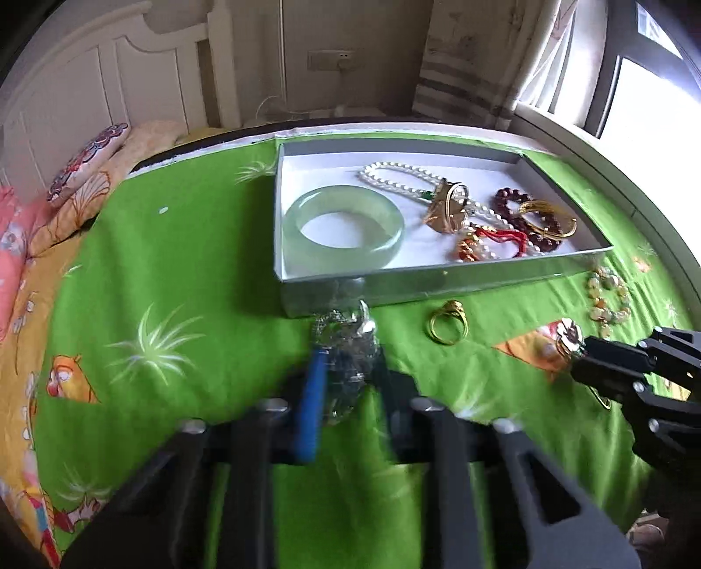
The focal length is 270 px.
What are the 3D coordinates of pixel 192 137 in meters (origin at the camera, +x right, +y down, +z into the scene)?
(-0.552, -0.533, 0.729)

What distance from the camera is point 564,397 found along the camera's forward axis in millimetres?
123

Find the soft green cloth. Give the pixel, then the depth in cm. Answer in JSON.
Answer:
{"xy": [175, 272], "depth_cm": 16.9}

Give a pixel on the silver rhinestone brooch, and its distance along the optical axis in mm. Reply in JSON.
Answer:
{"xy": [348, 345], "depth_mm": 123}

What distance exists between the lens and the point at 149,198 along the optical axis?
0.234m

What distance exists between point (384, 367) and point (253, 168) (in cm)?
25.6

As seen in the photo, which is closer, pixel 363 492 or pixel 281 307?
pixel 363 492

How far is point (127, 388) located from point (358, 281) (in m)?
0.152

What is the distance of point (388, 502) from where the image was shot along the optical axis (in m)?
0.093

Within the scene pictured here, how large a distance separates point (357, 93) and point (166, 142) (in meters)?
0.710

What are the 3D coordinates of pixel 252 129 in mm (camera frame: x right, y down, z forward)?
(-150, -246, 347)

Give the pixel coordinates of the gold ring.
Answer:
(446,324)

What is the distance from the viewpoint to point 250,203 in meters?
0.220

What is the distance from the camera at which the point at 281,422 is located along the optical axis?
0.071m

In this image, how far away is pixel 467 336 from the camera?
0.147 meters

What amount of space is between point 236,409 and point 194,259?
118 millimetres

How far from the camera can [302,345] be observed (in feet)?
0.464

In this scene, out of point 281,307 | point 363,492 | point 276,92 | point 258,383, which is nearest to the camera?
point 363,492

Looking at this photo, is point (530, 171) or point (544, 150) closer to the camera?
point (530, 171)

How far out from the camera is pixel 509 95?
45.1cm
